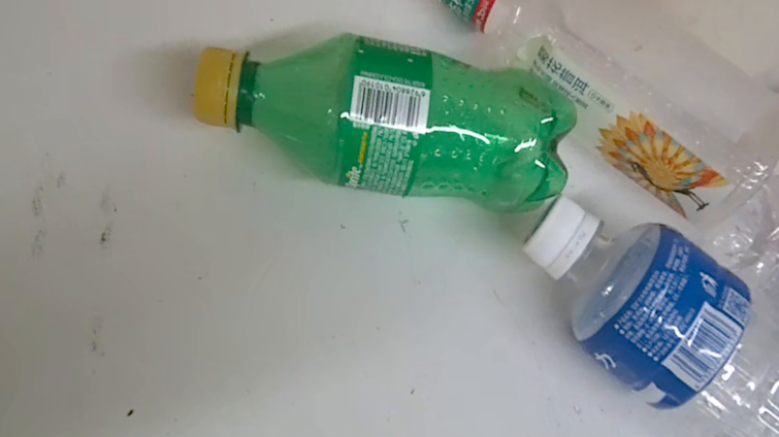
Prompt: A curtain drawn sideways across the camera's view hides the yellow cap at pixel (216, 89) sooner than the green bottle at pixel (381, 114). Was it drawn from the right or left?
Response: Left.

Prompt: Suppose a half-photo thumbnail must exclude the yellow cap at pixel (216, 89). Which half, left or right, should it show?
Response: Right.

